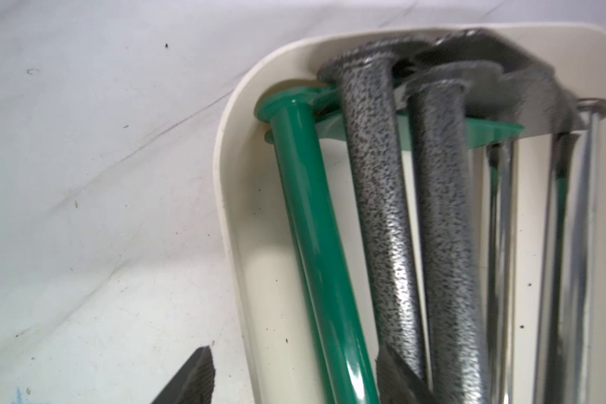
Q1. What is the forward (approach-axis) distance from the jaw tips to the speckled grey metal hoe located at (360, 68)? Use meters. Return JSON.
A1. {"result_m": 0.052}

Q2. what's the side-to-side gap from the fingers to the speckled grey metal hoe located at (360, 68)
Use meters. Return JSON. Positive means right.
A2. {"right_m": 0.030}

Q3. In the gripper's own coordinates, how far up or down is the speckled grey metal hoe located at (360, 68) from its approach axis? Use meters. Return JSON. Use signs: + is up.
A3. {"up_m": 0.086}

